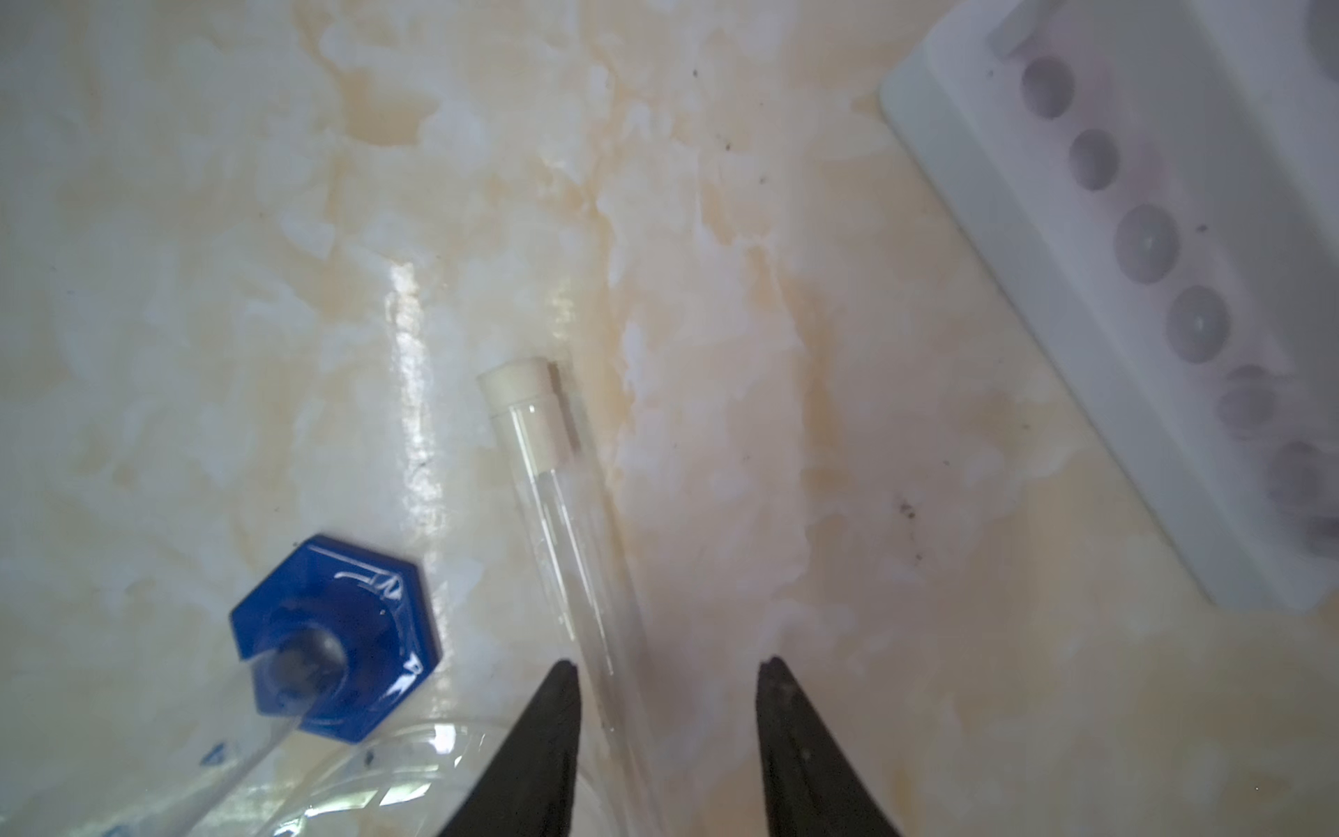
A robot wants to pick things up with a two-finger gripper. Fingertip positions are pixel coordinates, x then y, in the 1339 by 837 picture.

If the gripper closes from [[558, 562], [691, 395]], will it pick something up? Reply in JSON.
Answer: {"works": false, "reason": "misses"}

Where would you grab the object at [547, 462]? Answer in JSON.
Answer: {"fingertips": [[449, 441], [610, 394]]}

